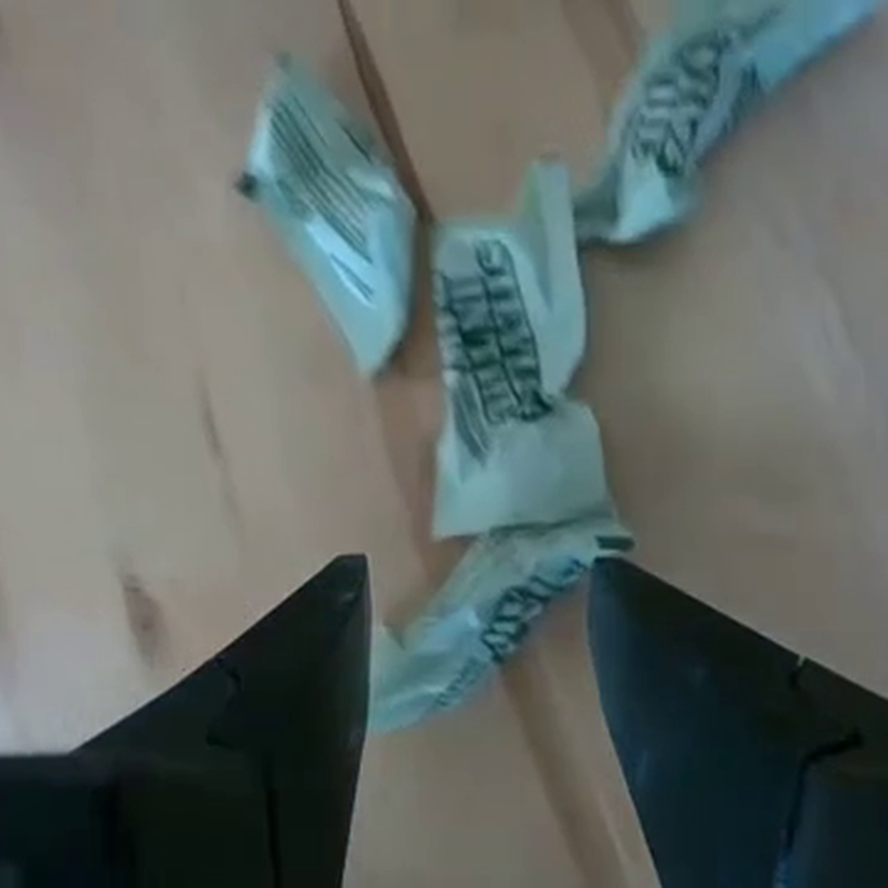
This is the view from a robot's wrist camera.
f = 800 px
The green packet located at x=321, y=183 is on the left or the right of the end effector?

left

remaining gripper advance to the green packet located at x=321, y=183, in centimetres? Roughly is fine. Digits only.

5

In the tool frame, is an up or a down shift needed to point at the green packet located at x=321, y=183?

up

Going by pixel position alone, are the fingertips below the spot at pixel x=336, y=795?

no

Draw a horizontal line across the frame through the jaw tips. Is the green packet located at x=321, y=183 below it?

no

